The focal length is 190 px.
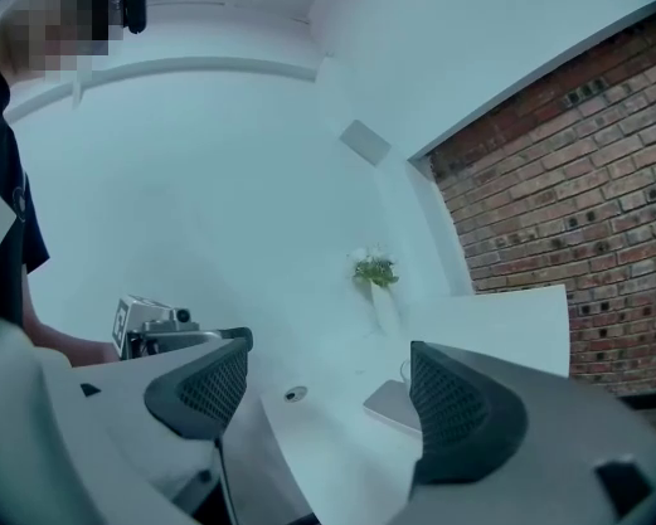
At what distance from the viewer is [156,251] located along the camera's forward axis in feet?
1.398

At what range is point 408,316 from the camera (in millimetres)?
720

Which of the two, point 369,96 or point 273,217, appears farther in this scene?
point 369,96

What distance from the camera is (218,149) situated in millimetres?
547

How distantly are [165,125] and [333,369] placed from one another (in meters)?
1.010

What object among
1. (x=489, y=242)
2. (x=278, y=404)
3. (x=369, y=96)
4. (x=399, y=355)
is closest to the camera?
(x=278, y=404)

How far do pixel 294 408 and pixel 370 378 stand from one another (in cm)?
19.5

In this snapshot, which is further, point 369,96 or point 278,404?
point 369,96

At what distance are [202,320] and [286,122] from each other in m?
0.823

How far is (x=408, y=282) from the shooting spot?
84.3cm

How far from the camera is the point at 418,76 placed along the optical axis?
553 mm

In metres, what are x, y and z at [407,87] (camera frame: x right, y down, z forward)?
(0.367, -0.782, 0.618)

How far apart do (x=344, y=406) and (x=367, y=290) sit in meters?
0.432

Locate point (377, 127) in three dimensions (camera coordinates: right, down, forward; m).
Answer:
(0.256, -0.684, 0.817)

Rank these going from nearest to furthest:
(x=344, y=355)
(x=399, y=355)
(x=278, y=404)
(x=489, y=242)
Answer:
1. (x=278, y=404)
2. (x=399, y=355)
3. (x=344, y=355)
4. (x=489, y=242)

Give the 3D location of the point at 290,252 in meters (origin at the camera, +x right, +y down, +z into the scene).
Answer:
(-0.124, -0.032, 0.613)

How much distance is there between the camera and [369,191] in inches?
32.54

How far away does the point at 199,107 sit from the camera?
52.3cm

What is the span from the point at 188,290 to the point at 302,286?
1.118ft

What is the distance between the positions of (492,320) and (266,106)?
1.165 m

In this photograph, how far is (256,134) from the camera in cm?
62.0

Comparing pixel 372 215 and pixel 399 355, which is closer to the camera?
pixel 399 355

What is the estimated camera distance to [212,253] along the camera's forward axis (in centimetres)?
50.1
